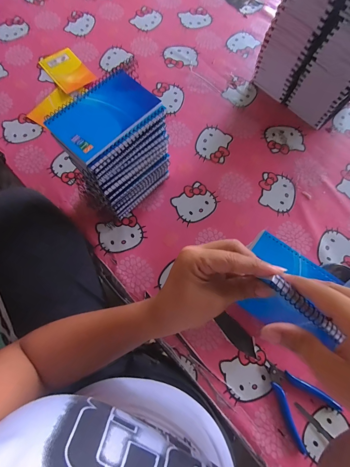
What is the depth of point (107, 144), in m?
0.376
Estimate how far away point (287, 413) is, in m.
0.391
